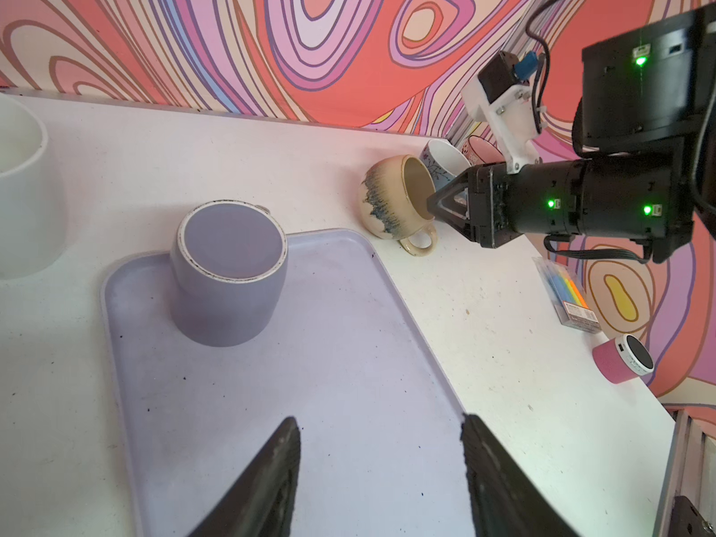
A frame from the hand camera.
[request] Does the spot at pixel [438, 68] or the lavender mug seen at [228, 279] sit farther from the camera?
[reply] the spot at pixel [438, 68]
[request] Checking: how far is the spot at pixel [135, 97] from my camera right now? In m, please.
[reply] 0.412 m
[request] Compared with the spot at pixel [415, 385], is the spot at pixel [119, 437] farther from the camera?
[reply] nope
